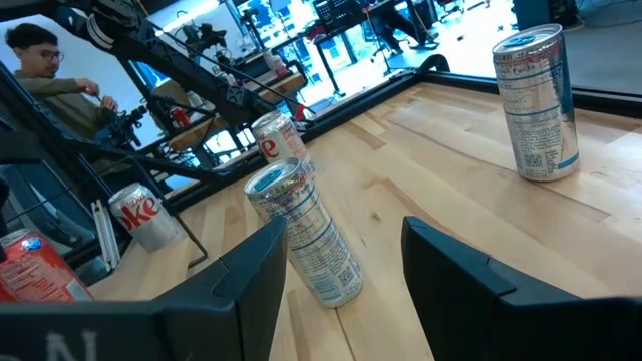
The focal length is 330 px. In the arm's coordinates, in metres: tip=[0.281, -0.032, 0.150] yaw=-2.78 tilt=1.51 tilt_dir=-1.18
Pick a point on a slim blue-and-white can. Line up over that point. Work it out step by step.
Slim blue-and-white can: at (306, 236)
Where the gripper would land: below the picture
Gap right in the picture ≈ -0.057 m
Gap up in the picture ≈ 0.127 m
Picture right, in the arm's axes = (cos(yaw), sin(yaw)) = (cos(-2.78), sin(-2.78)) = (-0.935, -0.354)
Picture up, in the arm's axes = (-sin(yaw), cos(yaw)) = (0.354, -0.935)
Move = gap right * picture right + gap up * picture up = -0.057 * (-0.935, -0.354) + 0.127 * (0.354, -0.935) = (0.098, -0.099) m
Goal = tip + move = (0.281, -0.032) + (0.098, -0.099) = (0.379, -0.131) m
Length of the move = sqrt(0.098^2 + (-0.099)^2) = 0.139 m
Lined up already (within 0.02 m)? 0.139 >= 0.02, so no
